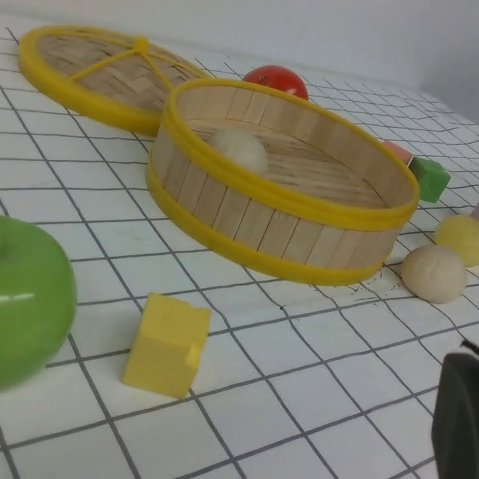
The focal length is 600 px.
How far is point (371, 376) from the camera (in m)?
0.378
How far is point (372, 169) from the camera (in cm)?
55.2
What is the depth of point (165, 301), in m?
0.315
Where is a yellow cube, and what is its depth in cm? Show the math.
Location: (161, 366)
Opposite edges: (153, 392), (182, 301)
Span in the image = sqrt((182 - 153)^2 + (392 - 301)^2) = 96 px
True span ≈ 4.8 cm
Depth = focal length * true span / span in the image = 600 * 4.8 / 96 = 30.0 cm
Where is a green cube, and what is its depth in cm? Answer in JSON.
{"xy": [431, 175], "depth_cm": 63.9}
